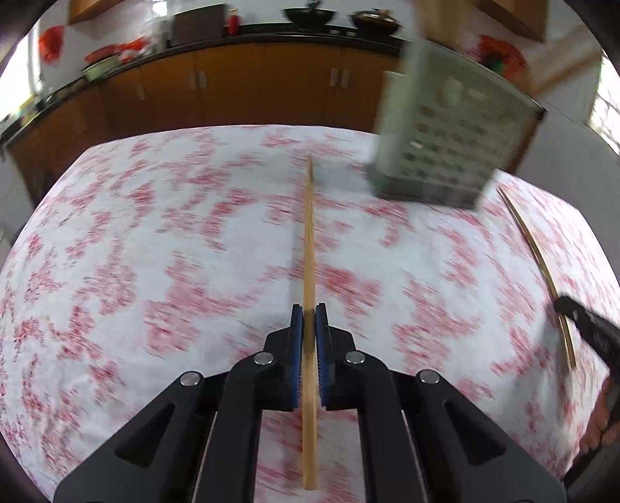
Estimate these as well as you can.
<question>Range to the spot at pixel (149, 190)? Answer in centimetres. Tell me briefly.</question>
<answer>I'd estimate 18.7 centimeters.</answer>
<question>How much farther than the spot at pixel (373, 362) is the spot at pixel (419, 358) from the camera? Answer in centimetres. Tell me briefly.</question>
<answer>Estimated 4.5 centimeters.</answer>
<question>Quick one: depth of the spot at pixel (291, 186)? Answer in centimetres. Tell me briefly.</question>
<answer>Somewhere near 19.9 centimeters.</answer>
<question>What's the camera's distance to the spot at pixel (284, 103)? Answer in centimetres. Tell me briefly.</question>
<answer>The depth is 109.8 centimeters.</answer>
<question>The spot at pixel (210, 216) — depth? Answer in centimetres. Tell me briefly.</question>
<answer>It's 17.1 centimeters away.</answer>
<question>Less than 25 centimeters from the camera: is that where the spot at pixel (487, 385) is?</question>
<answer>Yes.</answer>
<question>How far apart are the spot at pixel (210, 216) and the spot at pixel (149, 190) in real space, point to point? Answer in centimetres. Tell me briefly.</question>
<answer>It comes to 8.5 centimeters.</answer>
